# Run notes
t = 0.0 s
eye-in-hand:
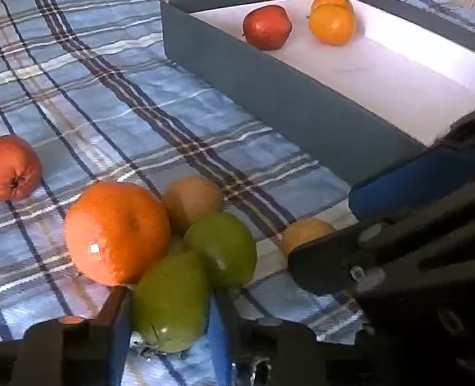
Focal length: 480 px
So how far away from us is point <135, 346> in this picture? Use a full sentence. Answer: Point <135, 346> sits 0.157 m from the camera.
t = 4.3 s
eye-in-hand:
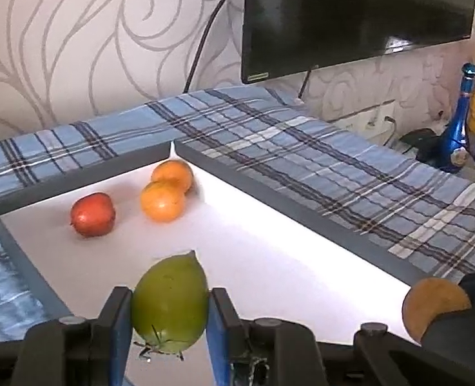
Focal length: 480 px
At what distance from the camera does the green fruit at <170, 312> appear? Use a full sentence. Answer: From the viewpoint of this photo, the green fruit at <170, 312> is 0.145 m away.
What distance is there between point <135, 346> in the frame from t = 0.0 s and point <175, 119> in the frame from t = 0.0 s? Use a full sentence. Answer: Point <135, 346> in the frame from t = 0.0 s and point <175, 119> in the frame from t = 0.0 s sit about 0.144 m from each other.
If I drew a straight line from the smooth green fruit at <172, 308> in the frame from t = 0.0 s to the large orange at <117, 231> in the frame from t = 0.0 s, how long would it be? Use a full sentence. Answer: The actual distance between the smooth green fruit at <172, 308> in the frame from t = 0.0 s and the large orange at <117, 231> in the frame from t = 0.0 s is close to 0.035 m.
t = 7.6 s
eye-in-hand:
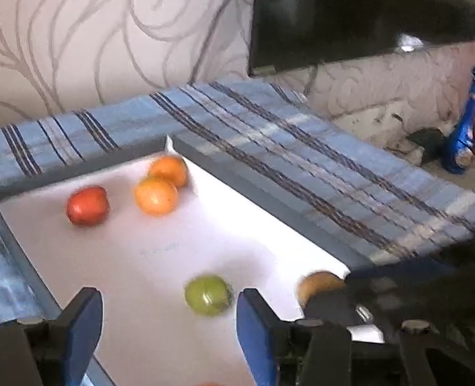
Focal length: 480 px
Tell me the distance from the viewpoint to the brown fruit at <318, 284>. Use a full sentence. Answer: The camera sees the brown fruit at <318, 284> at a depth of 0.207 m.
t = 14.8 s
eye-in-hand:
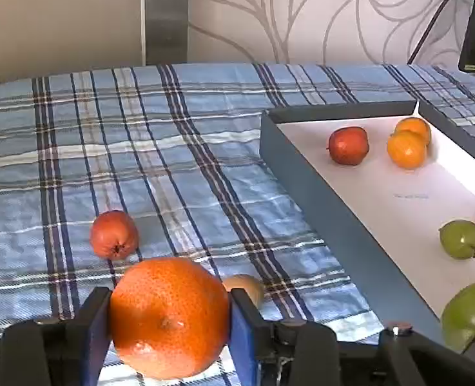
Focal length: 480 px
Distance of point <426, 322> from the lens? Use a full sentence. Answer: The image puts point <426, 322> at a depth of 0.225 m.
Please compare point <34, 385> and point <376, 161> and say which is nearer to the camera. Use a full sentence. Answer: Point <34, 385> and point <376, 161> differ in depth, and the closer of them is point <34, 385>.
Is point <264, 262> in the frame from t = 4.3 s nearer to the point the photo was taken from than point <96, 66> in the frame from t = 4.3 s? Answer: yep
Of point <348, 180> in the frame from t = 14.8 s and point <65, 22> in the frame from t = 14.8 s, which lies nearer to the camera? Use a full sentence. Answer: Looking at point <348, 180> in the frame from t = 14.8 s and point <65, 22> in the frame from t = 14.8 s, what sits nearer the lens is point <348, 180> in the frame from t = 14.8 s.
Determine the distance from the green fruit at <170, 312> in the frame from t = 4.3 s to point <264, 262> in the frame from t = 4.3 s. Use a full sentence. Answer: The vector from the green fruit at <170, 312> in the frame from t = 4.3 s to point <264, 262> in the frame from t = 4.3 s has a length of 0.203 m.
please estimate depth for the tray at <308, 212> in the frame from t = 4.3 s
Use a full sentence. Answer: The camera sees the tray at <308, 212> in the frame from t = 4.3 s at a depth of 0.332 m.
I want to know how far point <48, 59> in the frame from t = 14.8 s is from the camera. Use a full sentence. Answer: Point <48, 59> in the frame from t = 14.8 s sits 0.534 m from the camera.
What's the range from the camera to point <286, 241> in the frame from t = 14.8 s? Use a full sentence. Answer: Seen from the camera, point <286, 241> in the frame from t = 14.8 s lies at a depth of 0.326 m.
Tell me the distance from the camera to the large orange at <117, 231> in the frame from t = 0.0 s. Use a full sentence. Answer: The distance between the lens and the large orange at <117, 231> in the frame from t = 0.0 s is 0.163 m.
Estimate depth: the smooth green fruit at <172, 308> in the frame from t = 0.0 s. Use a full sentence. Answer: Relative to the camera, the smooth green fruit at <172, 308> in the frame from t = 0.0 s sits at a depth of 0.146 m.
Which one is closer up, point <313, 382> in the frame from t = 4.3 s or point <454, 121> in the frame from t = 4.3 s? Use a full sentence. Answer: Comparing how far point <313, 382> in the frame from t = 4.3 s and point <454, 121> in the frame from t = 4.3 s are from the camera, the nearer is point <313, 382> in the frame from t = 4.3 s.
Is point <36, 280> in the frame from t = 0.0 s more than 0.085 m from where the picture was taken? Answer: yep
